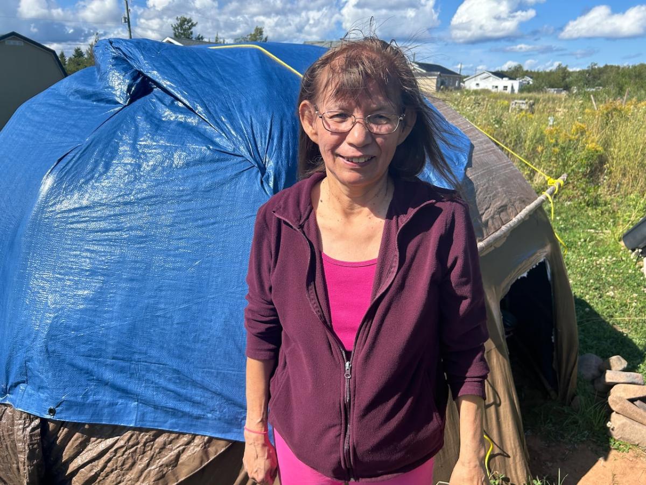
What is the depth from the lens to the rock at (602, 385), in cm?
360.5
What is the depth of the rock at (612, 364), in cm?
374.0
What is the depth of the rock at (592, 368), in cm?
373.8
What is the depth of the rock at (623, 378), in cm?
356.1
